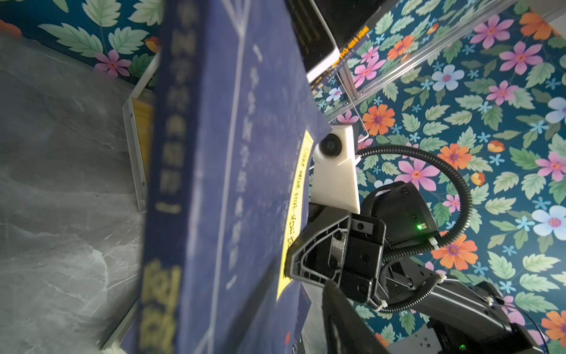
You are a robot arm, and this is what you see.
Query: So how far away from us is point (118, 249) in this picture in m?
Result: around 0.292 metres
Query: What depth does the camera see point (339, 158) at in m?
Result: around 0.184 metres
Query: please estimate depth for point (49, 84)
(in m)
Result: around 0.306 metres
